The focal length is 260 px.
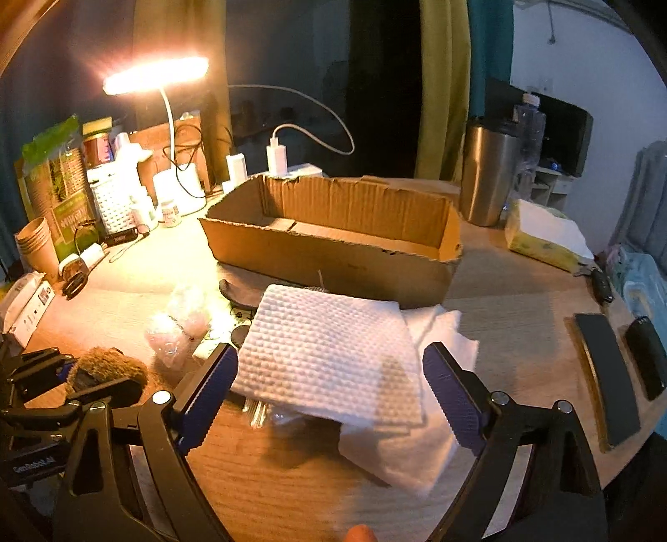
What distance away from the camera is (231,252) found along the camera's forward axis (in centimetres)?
26.1

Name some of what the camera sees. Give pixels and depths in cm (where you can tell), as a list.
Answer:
- open cardboard box (334, 259): 21.1 cm
- steel tumbler (488, 175): 29.4 cm
- pouch (109, 367)
- tissue pack (542, 238): 24.6 cm
- lit desk lamp (159, 75)

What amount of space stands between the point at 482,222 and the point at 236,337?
0.37 metres

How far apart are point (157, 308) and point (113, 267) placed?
6.29 inches

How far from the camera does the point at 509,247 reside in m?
0.29

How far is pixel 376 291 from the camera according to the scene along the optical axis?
222 millimetres

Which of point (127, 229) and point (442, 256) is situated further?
point (127, 229)

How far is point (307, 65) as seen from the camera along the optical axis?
2.049 ft

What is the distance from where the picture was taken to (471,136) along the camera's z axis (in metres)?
0.28

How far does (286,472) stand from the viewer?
12.5 cm

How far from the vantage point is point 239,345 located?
0.552ft

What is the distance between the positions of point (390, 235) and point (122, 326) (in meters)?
0.34

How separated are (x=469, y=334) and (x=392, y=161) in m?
0.88

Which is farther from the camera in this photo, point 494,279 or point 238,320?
point 494,279

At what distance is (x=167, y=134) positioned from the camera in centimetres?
36.7

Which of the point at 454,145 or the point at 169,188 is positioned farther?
the point at 454,145

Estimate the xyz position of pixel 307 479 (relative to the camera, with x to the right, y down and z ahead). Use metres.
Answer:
(-0.014, 0.130, 0.122)

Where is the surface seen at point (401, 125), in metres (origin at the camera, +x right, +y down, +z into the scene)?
(0.275, -0.562, 0.839)
